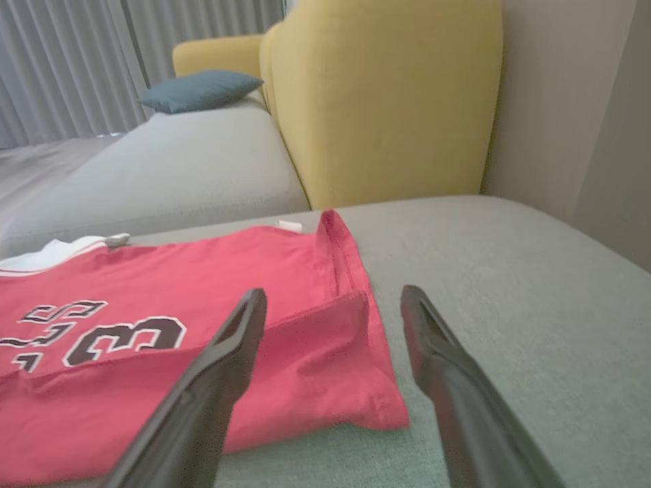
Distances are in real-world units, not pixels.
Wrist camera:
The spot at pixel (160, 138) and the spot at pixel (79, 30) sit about 299 cm from each other.
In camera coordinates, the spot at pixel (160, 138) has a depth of 99 cm.
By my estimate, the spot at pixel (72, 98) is 316 cm from the camera.
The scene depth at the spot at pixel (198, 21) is 312 cm.
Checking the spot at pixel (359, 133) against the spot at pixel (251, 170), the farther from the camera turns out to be the spot at pixel (251, 170).
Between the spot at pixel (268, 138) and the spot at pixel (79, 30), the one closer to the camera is the spot at pixel (268, 138).
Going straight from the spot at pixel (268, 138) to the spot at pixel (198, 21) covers 290 cm.
